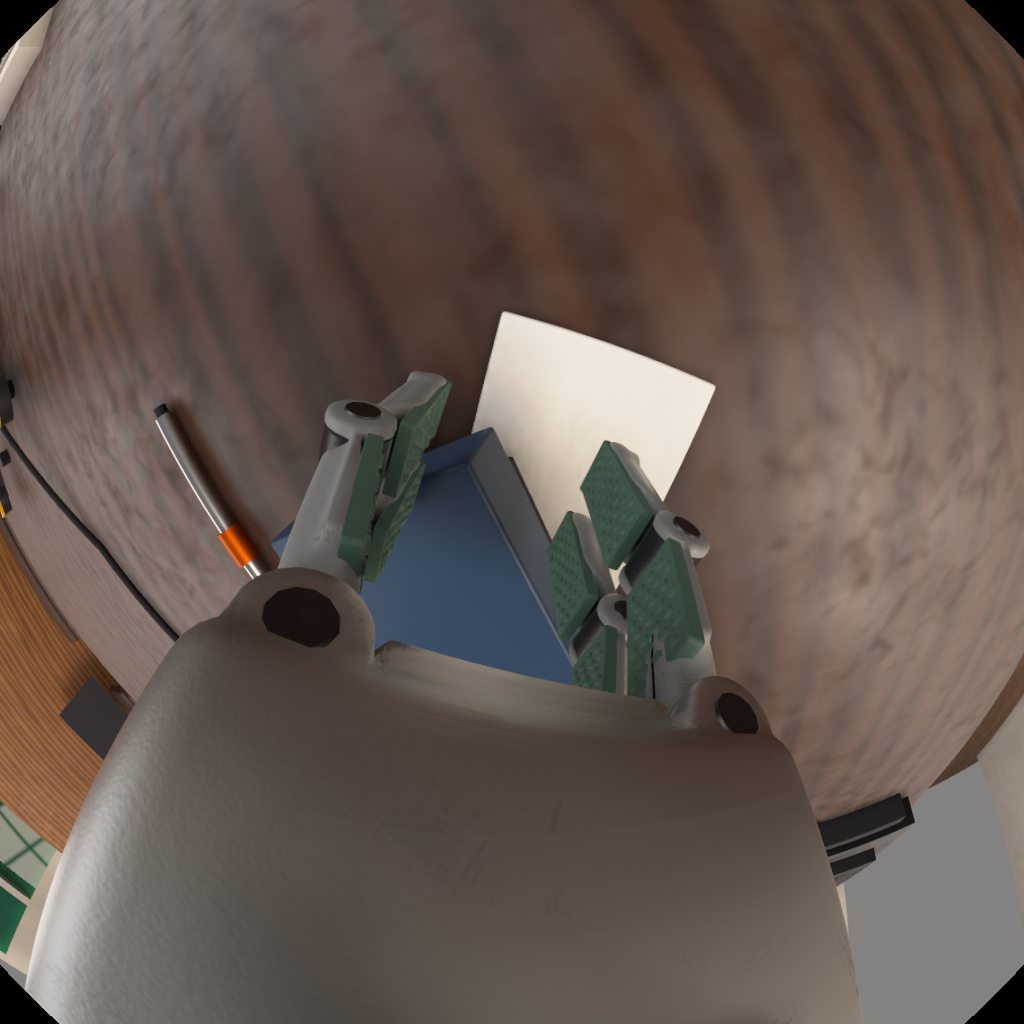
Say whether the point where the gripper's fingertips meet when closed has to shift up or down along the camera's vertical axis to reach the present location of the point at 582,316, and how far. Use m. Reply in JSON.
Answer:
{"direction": "up", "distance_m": 0.079}

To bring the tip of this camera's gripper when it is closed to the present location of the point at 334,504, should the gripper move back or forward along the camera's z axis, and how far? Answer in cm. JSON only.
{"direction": "back", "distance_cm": 7.4}

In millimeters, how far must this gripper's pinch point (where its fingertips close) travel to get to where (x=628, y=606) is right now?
55

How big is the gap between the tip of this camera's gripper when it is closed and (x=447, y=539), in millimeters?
39

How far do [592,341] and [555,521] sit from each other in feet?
0.302

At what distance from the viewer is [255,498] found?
0.250 metres

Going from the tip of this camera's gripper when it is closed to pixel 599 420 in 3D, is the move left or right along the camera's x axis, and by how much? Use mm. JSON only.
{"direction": "right", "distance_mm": 43}

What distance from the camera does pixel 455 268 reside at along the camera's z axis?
0.159m

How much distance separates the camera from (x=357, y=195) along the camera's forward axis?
5.69 inches

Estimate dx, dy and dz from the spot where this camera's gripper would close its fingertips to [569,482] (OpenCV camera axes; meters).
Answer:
(0.031, -0.009, 0.070)

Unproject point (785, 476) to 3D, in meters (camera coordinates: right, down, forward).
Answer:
(0.138, -0.018, 0.176)

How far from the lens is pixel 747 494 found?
0.186m

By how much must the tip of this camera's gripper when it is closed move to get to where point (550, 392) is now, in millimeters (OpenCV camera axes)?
(20, -48, 49)

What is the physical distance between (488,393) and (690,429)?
3.71 inches

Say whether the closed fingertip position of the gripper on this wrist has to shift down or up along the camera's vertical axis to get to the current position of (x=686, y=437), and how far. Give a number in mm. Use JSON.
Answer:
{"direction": "up", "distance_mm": 29}

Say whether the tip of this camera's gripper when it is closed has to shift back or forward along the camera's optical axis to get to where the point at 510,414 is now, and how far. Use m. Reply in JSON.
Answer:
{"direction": "forward", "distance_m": 0.058}

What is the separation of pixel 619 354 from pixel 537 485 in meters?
0.075

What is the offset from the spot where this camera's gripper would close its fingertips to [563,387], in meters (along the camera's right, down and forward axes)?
(0.026, -0.050, 0.047)

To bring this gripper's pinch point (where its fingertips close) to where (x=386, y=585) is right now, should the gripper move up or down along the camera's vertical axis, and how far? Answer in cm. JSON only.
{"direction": "down", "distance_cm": 3.8}

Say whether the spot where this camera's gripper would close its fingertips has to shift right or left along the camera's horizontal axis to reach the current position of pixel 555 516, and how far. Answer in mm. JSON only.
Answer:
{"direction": "right", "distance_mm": 25}
